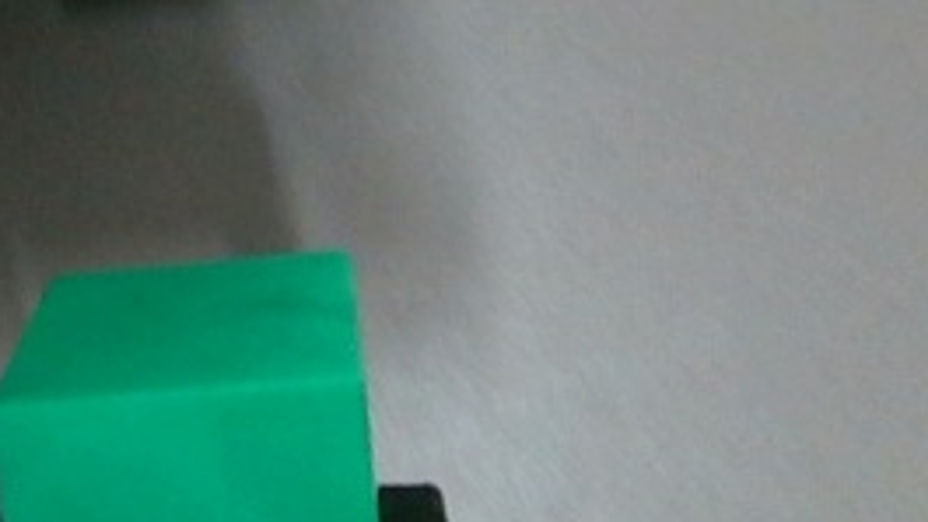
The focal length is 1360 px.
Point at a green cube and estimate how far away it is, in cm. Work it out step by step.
Position in the image: (180, 415)
Opposite edges: (0, 511), (373, 475)
Size in pixels = √((373 - 0)² + (511 - 475)²) = 375 px
True size ≈ 3.5 cm
Depth = focal length × true size / size in pixels = 1360 × 3.5 / 375 = 12.7 cm
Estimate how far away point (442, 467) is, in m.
0.208
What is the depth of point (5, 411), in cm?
12.6
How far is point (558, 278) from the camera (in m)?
0.208
